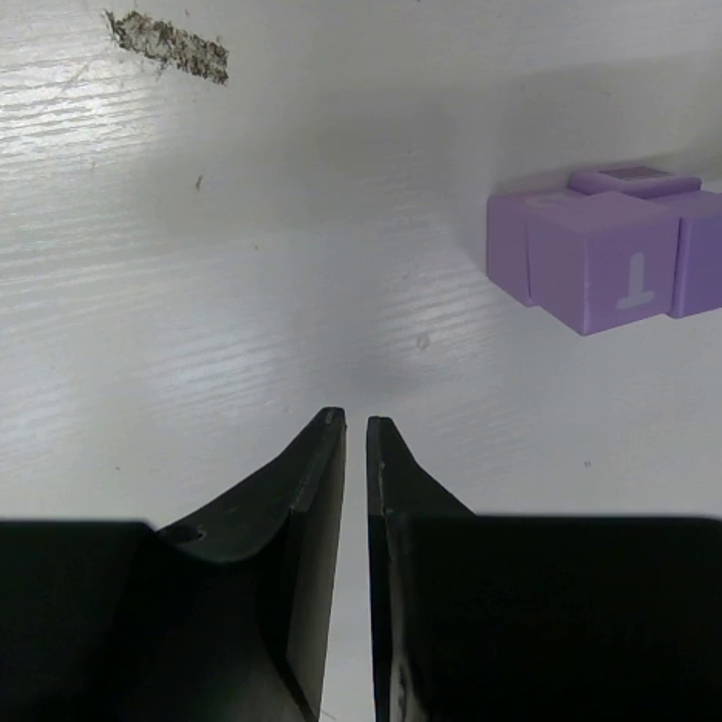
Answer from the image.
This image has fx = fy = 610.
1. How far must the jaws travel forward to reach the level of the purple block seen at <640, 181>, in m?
Around 0.080 m
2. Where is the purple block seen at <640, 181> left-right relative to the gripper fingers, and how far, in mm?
Right by 87 mm
